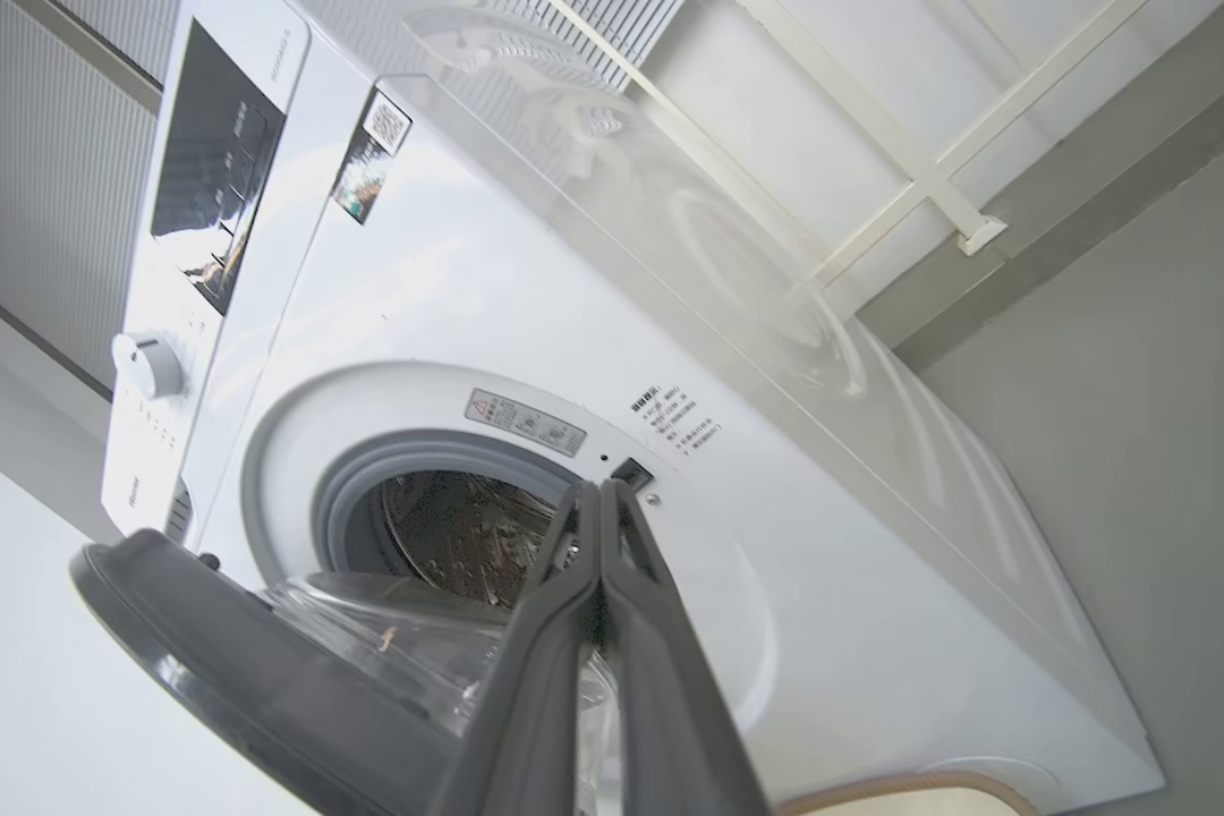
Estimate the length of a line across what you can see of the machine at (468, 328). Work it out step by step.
Physical span ≈ 80.8 cm
Endpoints: (145, 198), (1057, 565)
Span in the image = √((1057 - 145)² + (565 - 198)²) = 983 px
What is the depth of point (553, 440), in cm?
38.3
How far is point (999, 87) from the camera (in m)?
0.946
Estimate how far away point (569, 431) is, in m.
0.375
